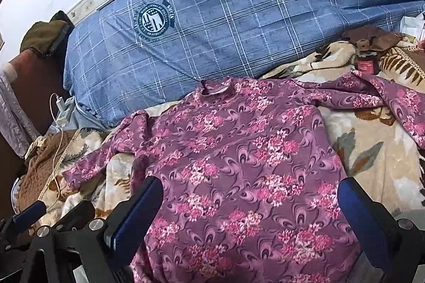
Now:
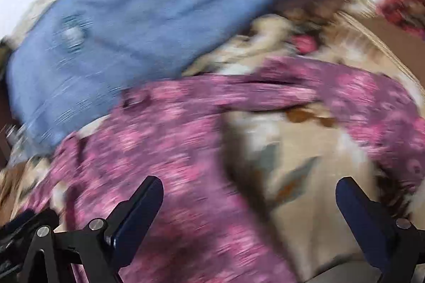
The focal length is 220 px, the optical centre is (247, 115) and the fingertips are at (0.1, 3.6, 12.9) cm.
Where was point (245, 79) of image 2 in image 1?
[326, 85]
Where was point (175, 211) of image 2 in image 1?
[270, 176]
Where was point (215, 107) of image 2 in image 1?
[309, 100]
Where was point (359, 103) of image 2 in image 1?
[409, 109]
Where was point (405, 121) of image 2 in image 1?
out of view
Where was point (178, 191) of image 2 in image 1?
[273, 161]
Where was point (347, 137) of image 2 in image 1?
[402, 129]
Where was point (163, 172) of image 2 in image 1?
[259, 146]
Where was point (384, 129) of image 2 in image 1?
out of view
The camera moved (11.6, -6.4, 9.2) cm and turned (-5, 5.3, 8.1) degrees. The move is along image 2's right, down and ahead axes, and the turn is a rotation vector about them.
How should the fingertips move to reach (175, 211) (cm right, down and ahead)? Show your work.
Match in image 1: (270, 176)
Lens distortion: too large to triangulate
Depth: about 26.9 cm
Right of the camera: about -9.9 cm
Down from the camera: about 13.1 cm
From the fingertips = (right, down, depth) - fingertips = (-9.9, 13.1, 26.9) - (0.1, 3.6, 12.9) = (-10.0, 9.5, 14.0) cm
Between the fingers? no
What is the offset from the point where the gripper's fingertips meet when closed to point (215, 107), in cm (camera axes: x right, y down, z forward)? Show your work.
Match in image 1: (309, 100)
Lens distortion: small
Without the rotation = (309, 100) rotated by (5, -5.3, -8.1) degrees = (284, 74)
Disparity in x = 284 - 215 = 69 px
Pixels from centre = 284 - 247 = 37 px
Depth = (focal length * move right - pixels from centre * move ahead) / disparity = (220 * 11.6 - 37 * 9.2) / 69 = (2552 - 340.4) / 69 = 2211.6 / 69 = 32.1 cm
Right of the camera = (x - centre x) * depth / focal length = (215 - 247) * 32.1 / 220 = -4.7 cm
Down from the camera = (y - centre y) * depth / focal length = (107 - 115) * 32.1 / 220 = -1.2 cm
From the fingertips = (right, down, depth) - fingertips = (-4.7, -1.2, 32.1) - (0.1, 3.6, 12.9) = (-4.8, -4.8, 19.2) cm
Between the fingers? no
